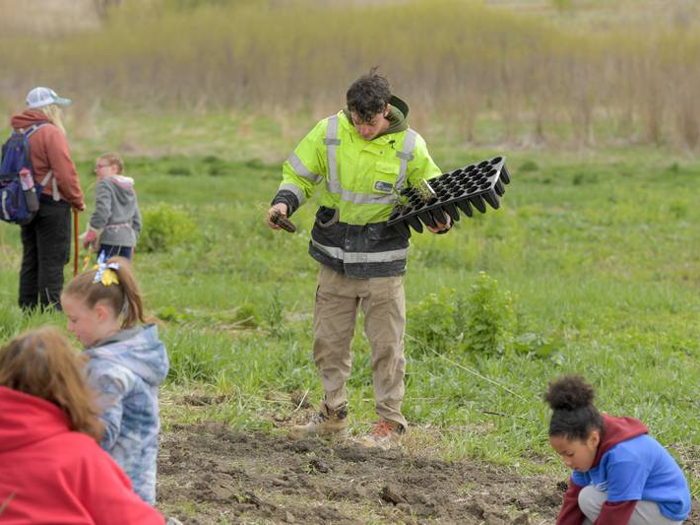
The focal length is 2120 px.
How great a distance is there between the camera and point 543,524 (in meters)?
10.3

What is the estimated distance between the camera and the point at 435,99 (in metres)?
55.8

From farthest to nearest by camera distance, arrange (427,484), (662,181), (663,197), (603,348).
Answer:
1. (662,181)
2. (663,197)
3. (603,348)
4. (427,484)

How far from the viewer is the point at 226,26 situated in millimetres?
64087

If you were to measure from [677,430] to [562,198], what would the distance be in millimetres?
24475

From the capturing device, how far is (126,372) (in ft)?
24.8

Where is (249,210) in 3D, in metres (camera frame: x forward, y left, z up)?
(32.23, 1.53, 0.79)

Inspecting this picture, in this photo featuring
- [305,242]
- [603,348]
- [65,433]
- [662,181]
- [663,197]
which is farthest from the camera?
[662,181]

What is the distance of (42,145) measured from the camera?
56.4ft

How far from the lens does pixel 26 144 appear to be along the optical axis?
17173mm

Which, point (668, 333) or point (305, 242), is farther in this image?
point (305, 242)

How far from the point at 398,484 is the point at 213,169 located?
33300 mm

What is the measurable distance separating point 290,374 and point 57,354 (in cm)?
810

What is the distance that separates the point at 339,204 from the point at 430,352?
415cm

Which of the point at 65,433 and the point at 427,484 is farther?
the point at 427,484

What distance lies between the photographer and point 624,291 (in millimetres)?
21717

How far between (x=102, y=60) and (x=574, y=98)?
1533 cm

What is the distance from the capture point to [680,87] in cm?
5286

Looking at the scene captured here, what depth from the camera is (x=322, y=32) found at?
60.5 metres

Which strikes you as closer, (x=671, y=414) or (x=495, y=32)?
(x=671, y=414)

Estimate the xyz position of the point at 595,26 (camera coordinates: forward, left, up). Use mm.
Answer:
(63892, -7401, 7133)

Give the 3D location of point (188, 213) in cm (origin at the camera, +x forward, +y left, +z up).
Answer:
(3059, 233, 71)

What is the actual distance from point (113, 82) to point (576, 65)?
14303 millimetres
